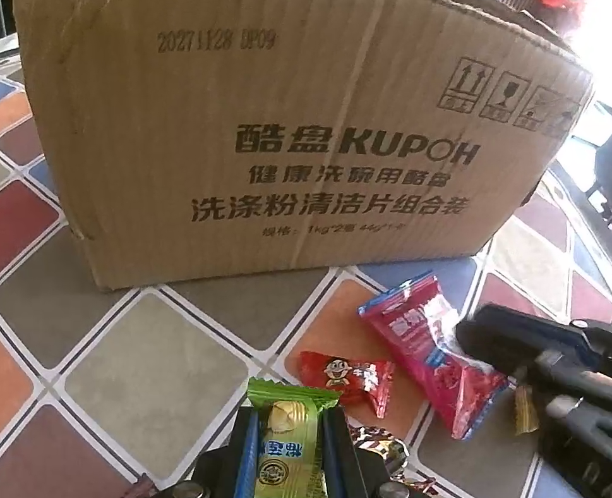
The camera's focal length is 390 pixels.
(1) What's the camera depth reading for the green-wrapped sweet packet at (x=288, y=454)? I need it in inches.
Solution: Approx. 4 inches
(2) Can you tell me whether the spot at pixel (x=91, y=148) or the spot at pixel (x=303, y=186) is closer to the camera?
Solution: The spot at pixel (x=91, y=148)
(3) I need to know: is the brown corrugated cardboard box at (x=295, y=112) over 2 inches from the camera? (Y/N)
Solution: Y
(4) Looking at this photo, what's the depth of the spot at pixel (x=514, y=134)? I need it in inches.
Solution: Approx. 6 inches
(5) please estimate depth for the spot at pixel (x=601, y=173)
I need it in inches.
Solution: Approx. 44 inches
